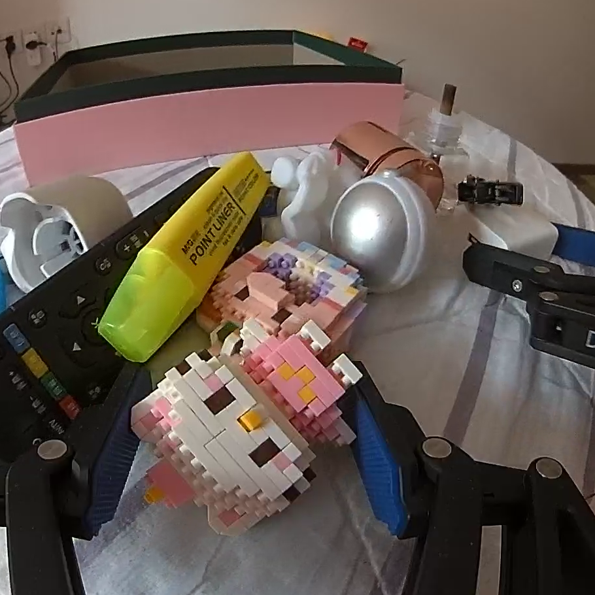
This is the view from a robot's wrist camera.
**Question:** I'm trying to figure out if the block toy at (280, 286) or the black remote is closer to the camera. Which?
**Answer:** The black remote.

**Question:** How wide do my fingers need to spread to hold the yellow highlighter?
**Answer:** 2.4cm.

